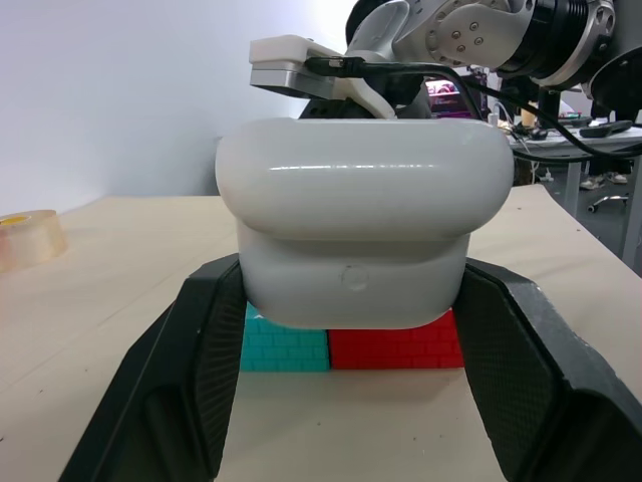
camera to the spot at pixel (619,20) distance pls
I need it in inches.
9.8
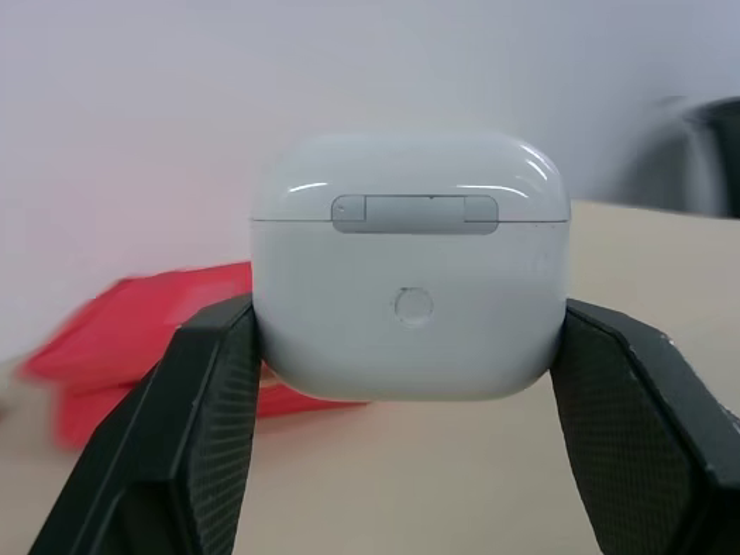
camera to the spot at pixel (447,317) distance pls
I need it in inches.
3.5
